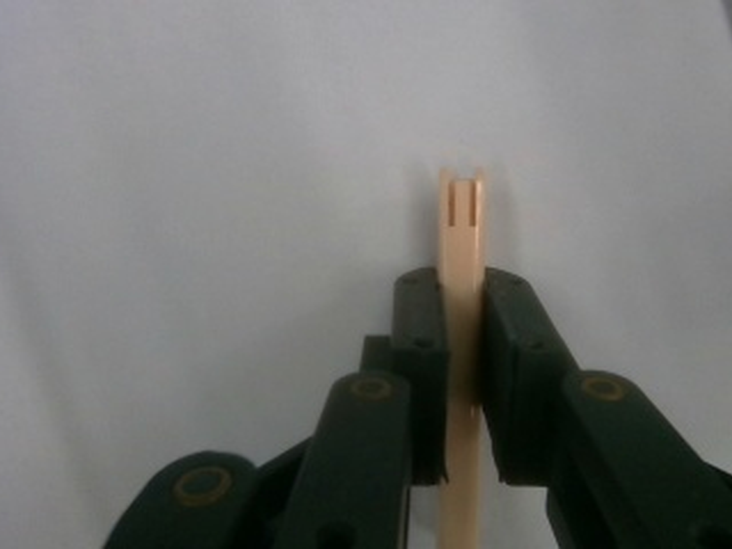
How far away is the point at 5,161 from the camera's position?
119 millimetres

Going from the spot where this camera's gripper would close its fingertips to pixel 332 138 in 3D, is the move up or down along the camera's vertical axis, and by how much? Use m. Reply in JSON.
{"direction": "up", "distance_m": 0.037}

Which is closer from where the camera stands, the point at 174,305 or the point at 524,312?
the point at 524,312

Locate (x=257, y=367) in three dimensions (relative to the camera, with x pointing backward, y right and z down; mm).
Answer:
(-116, -24, 21)

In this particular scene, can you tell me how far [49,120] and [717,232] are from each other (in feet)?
0.505

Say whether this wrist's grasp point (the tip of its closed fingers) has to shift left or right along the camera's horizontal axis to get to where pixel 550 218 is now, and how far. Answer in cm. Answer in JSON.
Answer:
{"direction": "right", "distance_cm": 2.3}

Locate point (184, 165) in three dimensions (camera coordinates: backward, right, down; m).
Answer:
(-0.116, -0.041, -0.025)

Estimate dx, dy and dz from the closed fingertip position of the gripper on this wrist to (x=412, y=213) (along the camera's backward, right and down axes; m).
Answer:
(-0.001, -0.008, -0.020)

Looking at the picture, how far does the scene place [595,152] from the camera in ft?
0.355

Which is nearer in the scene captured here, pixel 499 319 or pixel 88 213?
pixel 499 319

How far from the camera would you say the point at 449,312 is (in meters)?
0.086

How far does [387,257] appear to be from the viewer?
11.3 centimetres

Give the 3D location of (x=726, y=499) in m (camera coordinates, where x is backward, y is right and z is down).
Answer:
(-0.046, 0.036, 0.023)

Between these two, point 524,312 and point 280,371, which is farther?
point 280,371

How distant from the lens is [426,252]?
112mm

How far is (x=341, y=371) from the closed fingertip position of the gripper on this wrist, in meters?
0.029

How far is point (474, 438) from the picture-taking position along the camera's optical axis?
0.089 m

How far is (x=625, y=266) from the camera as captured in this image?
108mm

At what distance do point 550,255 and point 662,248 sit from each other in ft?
0.085

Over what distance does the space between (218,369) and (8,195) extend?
0.203ft

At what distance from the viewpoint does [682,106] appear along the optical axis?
10.6 centimetres

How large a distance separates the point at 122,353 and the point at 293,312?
1.60 inches

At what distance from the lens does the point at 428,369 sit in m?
0.071

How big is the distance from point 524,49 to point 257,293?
0.269 ft

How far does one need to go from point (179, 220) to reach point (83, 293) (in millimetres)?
28
